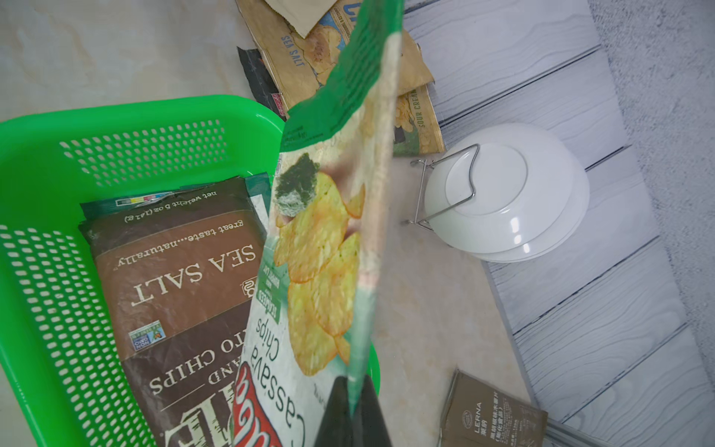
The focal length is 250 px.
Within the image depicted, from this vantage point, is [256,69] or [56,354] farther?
[256,69]

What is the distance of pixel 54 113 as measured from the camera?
0.672 feet

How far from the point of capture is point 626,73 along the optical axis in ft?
0.992

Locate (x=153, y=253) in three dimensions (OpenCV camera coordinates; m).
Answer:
(-0.200, 0.014, 0.252)

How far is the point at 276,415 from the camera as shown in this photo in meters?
0.116

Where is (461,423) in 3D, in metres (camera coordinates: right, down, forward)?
(0.183, 0.291, 0.422)

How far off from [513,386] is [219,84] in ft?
2.423

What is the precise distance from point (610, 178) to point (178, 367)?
57.1 centimetres

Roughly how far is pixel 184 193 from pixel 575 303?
0.611 metres

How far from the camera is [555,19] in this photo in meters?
0.334

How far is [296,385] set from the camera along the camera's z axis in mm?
107

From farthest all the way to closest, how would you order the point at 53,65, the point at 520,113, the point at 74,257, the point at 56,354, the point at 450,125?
1. the point at 450,125
2. the point at 520,113
3. the point at 53,65
4. the point at 74,257
5. the point at 56,354

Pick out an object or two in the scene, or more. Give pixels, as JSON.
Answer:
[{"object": "wire rack", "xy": [444, 185]}]

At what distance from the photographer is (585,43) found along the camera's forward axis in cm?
32.1

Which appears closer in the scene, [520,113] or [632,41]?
[632,41]

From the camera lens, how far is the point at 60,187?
0.764ft

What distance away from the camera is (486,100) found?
0.439m

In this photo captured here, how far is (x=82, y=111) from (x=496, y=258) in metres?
0.470
